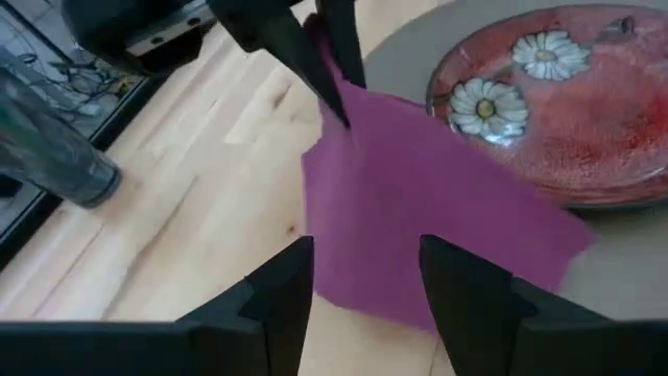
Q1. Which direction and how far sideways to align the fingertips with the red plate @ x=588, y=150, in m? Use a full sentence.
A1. The arm's lateral step to align the jaws with the red plate @ x=588, y=150 is 0.170 m right.

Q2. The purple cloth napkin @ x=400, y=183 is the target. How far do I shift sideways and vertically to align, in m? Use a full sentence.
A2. To center the purple cloth napkin @ x=400, y=183 on the tool axis, the gripper moves 0.020 m right and 0.004 m up.

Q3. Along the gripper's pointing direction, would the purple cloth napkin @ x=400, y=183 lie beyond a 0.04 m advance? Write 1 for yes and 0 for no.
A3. 1

